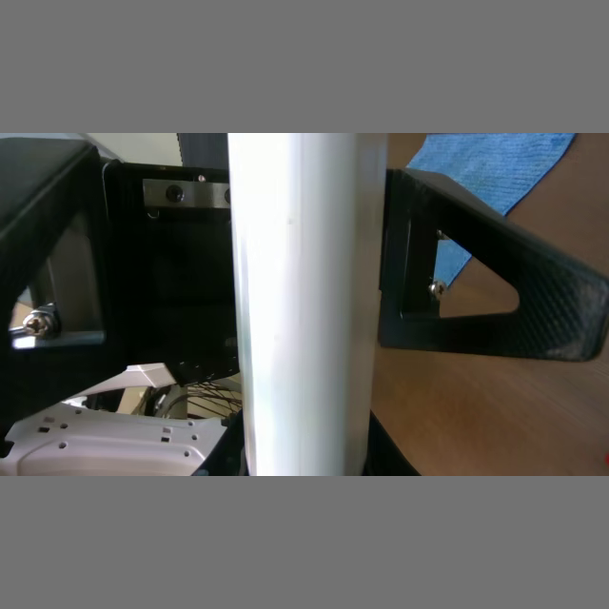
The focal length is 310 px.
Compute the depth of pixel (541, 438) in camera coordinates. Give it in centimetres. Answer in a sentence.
Pixel (541, 438) lies at roughly 28.2 cm from the camera.

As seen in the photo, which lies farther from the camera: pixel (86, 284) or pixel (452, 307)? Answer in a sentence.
Between pixel (452, 307) and pixel (86, 284), the one that lies farther from the camera is pixel (452, 307).

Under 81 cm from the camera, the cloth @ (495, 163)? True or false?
True.

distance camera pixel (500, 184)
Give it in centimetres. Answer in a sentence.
In camera coordinates, pixel (500, 184) has a depth of 44.4 cm.

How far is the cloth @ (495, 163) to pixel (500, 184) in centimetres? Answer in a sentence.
The cloth @ (495, 163) and pixel (500, 184) sit about 5.2 cm from each other.

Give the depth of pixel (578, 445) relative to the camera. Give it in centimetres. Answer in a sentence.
Pixel (578, 445) has a depth from the camera of 26.2 cm.

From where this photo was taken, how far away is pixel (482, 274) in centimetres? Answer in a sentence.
The camera is separated from pixel (482, 274) by 40.4 cm.

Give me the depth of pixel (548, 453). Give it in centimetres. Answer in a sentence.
As far as I can tell, pixel (548, 453) is 27.3 cm from the camera.

